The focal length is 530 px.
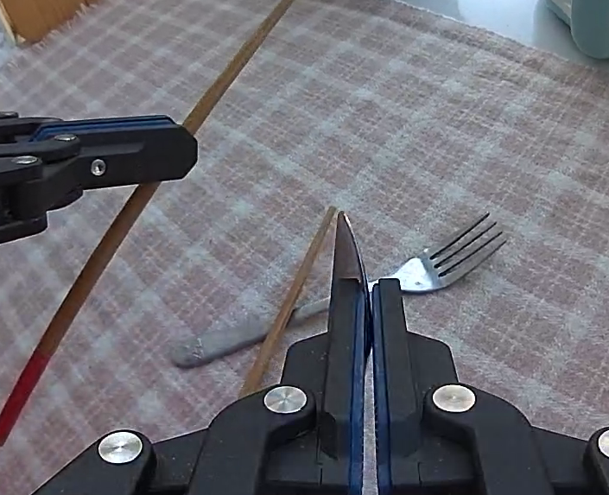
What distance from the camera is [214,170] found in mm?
340

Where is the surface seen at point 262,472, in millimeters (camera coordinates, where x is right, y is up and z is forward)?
(-7, -32, 70)

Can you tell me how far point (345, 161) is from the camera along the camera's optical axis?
32.1 centimetres

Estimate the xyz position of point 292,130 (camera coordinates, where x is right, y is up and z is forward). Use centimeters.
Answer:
(-0.8, 7.7, 34.5)

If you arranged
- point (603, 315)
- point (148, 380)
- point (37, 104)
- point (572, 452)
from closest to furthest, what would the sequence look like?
point (572, 452) → point (603, 315) → point (148, 380) → point (37, 104)

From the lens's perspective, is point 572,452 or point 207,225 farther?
point 207,225

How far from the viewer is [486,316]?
246 mm

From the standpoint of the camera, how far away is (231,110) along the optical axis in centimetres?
37.1

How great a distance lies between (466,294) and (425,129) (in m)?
0.118

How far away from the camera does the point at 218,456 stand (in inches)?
2.84

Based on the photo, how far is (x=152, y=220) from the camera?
0.328 m

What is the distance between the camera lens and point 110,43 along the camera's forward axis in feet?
1.543

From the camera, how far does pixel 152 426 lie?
25.3 cm

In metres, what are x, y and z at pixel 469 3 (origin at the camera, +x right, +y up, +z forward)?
(0.135, 0.201, 0.392)

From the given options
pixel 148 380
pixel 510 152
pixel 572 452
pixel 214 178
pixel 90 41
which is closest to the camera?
pixel 572 452

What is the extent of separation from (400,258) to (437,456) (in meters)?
0.204

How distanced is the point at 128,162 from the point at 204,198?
0.564 feet

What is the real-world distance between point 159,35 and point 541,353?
0.415 metres

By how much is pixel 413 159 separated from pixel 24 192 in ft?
0.779

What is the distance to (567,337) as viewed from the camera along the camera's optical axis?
22.9 centimetres

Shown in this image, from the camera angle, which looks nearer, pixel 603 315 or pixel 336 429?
pixel 336 429

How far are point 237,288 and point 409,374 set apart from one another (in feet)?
0.671

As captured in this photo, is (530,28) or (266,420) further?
(530,28)
